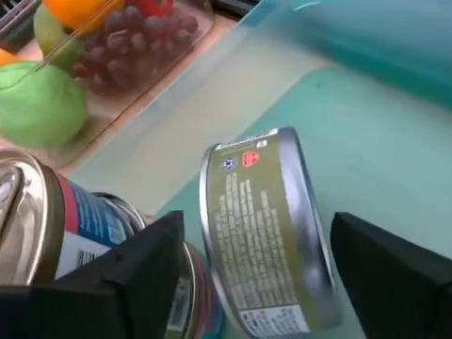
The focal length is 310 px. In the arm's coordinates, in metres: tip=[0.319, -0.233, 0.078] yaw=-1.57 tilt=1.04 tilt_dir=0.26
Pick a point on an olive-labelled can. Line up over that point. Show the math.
Olive-labelled can: pixel (264, 226)
Spot straight below the gripper: (256, 224)
Gap right in the picture ≈ 0.005 m
Gap up in the picture ≈ -0.007 m
Picture right, in the arm's axes = (cos(yaw), sin(yaw)) = (cos(-1.57), sin(-1.57)) = (0.001, -1.000)
Picture up, in the arm's axes = (-sin(yaw), cos(yaw)) = (1.000, 0.001)
Move = gap right × picture right + gap up × picture up = 0.005 × (0.001, -1.000) + (-0.007) × (1.000, 0.001) = (-0.007, -0.005) m
Goal = tip + move = (0.319, -0.233) + (-0.007, -0.005) = (0.312, -0.238) m
Distance to move = √((-0.007)² + (-0.005)²) = 0.009 m
Already lined up (within 0.02 m)? 0.009 < 0.02, so yes
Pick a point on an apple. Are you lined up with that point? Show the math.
Apple: pixel (36, 104)
Spot straight below the gripper: (256, 224)
Gap right in the picture ≈ -0.184 m
Gap up in the picture ≈ 0.144 m
Picture right, in the arm's axes = (cos(yaw), sin(yaw)) = (cos(-1.57), sin(-1.57)) = (0.001, -1.000)
Picture up, in the arm's axes = (-sin(yaw), cos(yaw)) = (1.000, 0.001)
Move = gap right × picture right + gap up × picture up = -0.184 × (0.001, -1.000) + 0.144 × (1.000, 0.001) = (0.144, 0.184) m
Goal = tip + move = (0.319, -0.233) + (0.144, 0.184) = (0.463, -0.049) m
Distance to move = √(0.144² + 0.184²) = 0.234 m
Lined up (within 0.02 m)? 0.234 ≥ 0.02, so no
